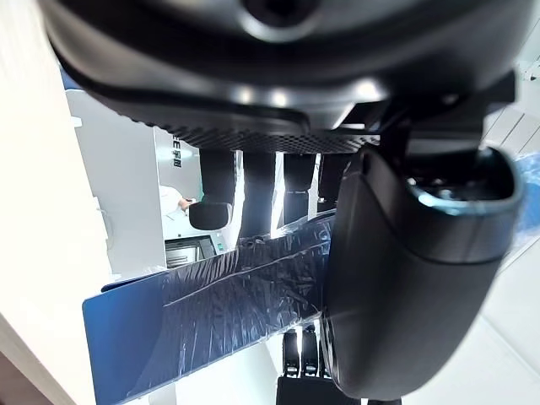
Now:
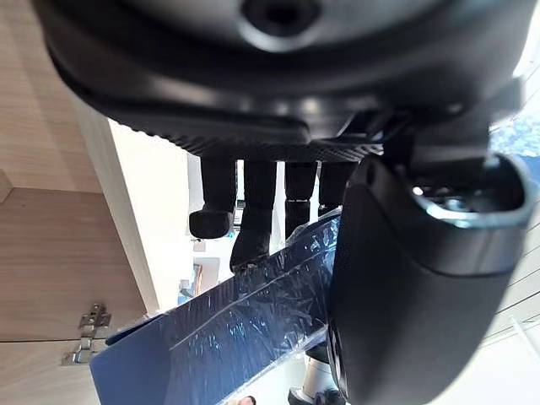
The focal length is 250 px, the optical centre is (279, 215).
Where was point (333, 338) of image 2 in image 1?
on the gripper
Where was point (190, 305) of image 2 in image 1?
moved
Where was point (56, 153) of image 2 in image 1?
out of view
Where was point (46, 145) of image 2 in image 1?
out of view
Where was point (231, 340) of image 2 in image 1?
moved
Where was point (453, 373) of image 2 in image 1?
on the gripper
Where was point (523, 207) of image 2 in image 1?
on the gripper
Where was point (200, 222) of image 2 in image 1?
moved
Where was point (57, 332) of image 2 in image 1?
out of view
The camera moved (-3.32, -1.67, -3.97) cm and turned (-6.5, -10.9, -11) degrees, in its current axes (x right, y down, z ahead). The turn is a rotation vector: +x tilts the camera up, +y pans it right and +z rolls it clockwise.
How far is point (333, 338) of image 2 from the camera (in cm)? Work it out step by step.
Match in image 1: it moves with the camera, so can't triangulate
Depth by eye ≈ 7.2 cm
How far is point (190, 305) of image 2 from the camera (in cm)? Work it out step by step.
Match in image 1: it moved, so can't triangulate
Depth by eye ≈ 9.7 cm
